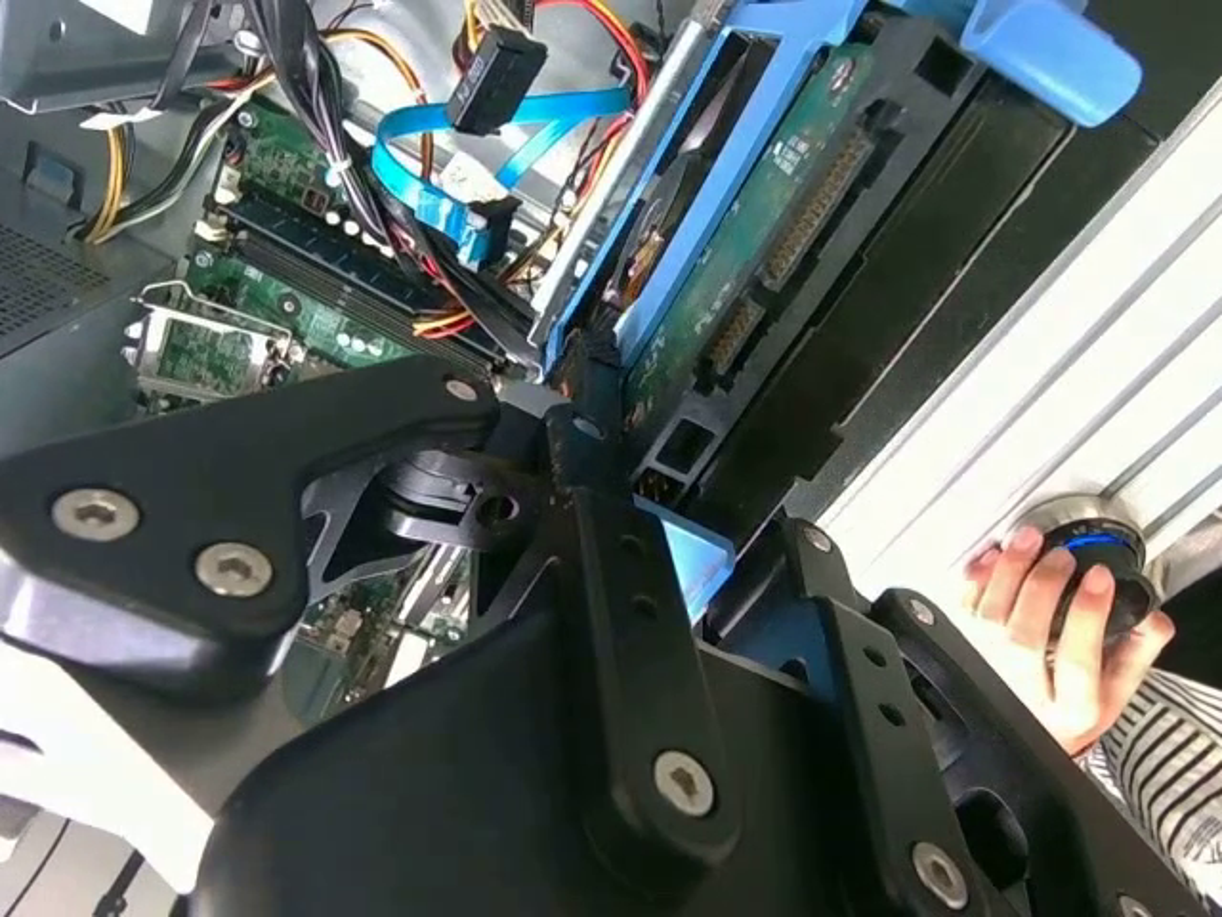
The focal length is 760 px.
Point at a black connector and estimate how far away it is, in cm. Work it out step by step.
Pixel: (503, 71)
Endpoints: (466, 69), (521, 98)
Size in the image = sqrt((521 - 466)**2 + (98 - 69)**2) = 62 px
Real size ~ 1.4 cm
Distance = focal length * real size / size in the image = 760 * 1.4 / 62 = 17.2 cm
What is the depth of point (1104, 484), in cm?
41.7
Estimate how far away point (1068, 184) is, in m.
0.175
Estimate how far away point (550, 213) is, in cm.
35.0
